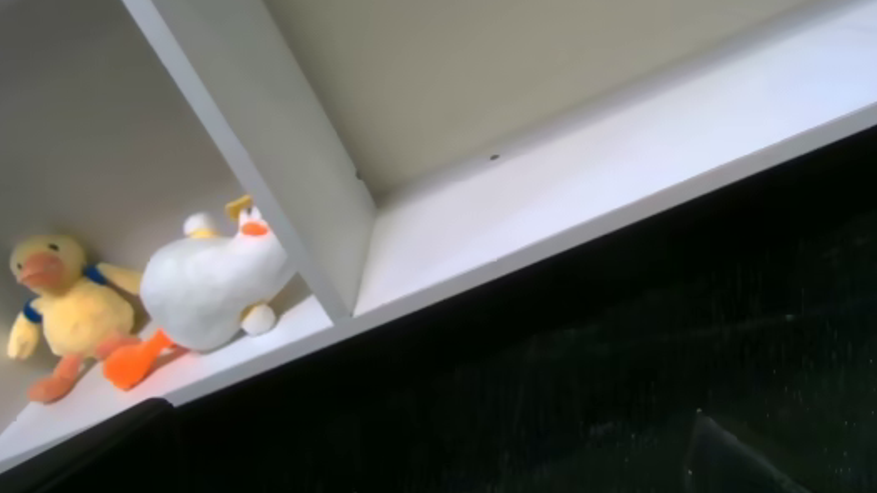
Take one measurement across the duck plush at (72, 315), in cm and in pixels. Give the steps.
True span ~ 12.7 cm
Endpoints: (71, 388), (75, 239)
Span in pixels = sqrt((75 - 71)**2 + (388 - 239)**2) = 149 px
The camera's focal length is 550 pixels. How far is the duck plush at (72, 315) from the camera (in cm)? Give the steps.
Distance = focal length * true span / span in pixels = 550 * 12.7 / 149 = 46.9 cm
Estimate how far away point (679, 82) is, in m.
0.429
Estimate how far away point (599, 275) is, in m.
0.405
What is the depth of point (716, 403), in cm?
28.1
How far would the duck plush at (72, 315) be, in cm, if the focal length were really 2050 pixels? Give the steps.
Distance = focal length * true span / span in pixels = 2050 * 12.7 / 149 = 174.7 cm
